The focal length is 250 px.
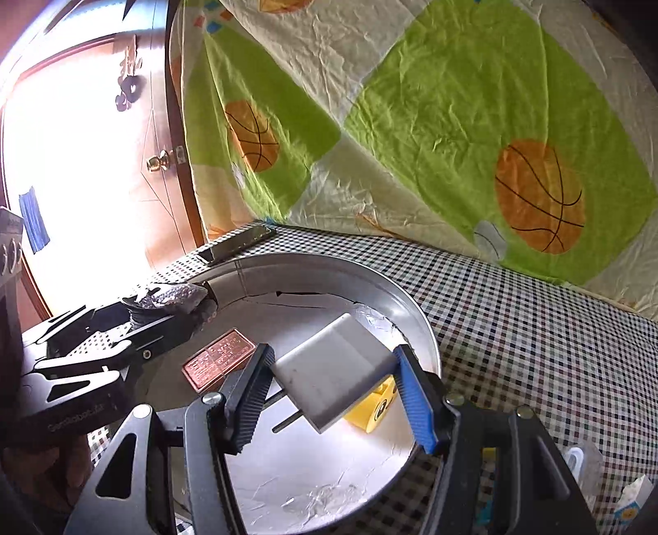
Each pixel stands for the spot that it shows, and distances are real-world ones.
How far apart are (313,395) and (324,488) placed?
9.7 centimetres

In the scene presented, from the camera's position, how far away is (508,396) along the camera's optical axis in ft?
0.56

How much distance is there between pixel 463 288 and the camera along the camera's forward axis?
307 millimetres

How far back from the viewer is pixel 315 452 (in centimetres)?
15.1

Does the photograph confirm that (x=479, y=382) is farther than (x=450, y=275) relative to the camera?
No

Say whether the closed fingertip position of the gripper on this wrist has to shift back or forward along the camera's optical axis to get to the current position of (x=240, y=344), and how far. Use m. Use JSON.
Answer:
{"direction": "forward", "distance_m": 0.093}

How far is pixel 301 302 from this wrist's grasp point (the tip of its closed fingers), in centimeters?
16.9

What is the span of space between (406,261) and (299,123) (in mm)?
300

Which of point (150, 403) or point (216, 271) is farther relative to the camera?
point (216, 271)

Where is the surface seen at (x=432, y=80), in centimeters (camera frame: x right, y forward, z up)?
(13.0, 22.9, 26.4)

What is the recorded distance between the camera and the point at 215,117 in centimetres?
44.3

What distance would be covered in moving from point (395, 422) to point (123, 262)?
1691 mm

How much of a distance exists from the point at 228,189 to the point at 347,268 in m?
0.47

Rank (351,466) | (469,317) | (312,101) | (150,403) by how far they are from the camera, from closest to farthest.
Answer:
(351,466) → (150,403) → (469,317) → (312,101)

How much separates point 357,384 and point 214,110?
24.48 inches

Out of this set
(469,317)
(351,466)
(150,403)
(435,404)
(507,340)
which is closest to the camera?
(435,404)

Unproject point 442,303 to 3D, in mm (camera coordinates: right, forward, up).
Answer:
(134, 287, -25)

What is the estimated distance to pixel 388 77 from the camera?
25.6cm

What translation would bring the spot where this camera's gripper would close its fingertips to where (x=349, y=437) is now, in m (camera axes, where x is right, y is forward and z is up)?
(0.011, 0.028, -0.074)

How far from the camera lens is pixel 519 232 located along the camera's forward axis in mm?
287

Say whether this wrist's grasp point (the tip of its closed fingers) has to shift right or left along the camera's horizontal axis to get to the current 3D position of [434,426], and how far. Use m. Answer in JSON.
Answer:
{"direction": "right", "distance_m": 0.030}

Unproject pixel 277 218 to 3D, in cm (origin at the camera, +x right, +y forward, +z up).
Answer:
(-11.3, 50.4, 13.4)

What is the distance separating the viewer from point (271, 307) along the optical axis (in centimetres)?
29.1

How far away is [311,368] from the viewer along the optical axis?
10.2 cm

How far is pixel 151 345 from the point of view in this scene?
0.10 meters

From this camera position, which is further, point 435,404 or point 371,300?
point 371,300

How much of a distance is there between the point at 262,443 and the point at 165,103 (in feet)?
2.56
